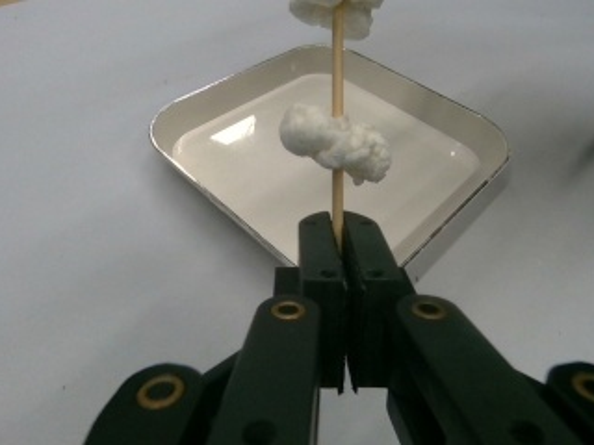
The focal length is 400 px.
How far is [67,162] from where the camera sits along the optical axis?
8.31 inches

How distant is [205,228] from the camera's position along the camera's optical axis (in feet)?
0.615

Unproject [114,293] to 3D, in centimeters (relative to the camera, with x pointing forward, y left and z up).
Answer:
(16.3, 7.5, -2.9)

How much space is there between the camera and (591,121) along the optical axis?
0.869 feet

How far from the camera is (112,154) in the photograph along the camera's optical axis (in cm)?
21.7

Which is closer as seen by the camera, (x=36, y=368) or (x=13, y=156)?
(x=36, y=368)

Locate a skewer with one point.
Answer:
[336,97]

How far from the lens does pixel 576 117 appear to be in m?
0.267

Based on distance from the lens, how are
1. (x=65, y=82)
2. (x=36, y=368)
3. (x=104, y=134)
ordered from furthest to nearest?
1. (x=65, y=82)
2. (x=104, y=134)
3. (x=36, y=368)

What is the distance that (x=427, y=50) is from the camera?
31.6cm

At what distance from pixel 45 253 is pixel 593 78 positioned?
0.377 metres

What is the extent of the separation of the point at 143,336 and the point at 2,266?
0.073 m

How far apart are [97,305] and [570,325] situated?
19.3 centimetres

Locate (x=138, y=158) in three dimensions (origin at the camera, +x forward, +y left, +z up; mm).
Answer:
(216, 85, 34)

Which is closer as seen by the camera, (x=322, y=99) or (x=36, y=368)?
(x=36, y=368)

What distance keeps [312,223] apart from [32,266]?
0.134 m

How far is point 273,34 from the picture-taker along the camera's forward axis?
0.319 metres

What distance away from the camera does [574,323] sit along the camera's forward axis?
167 millimetres
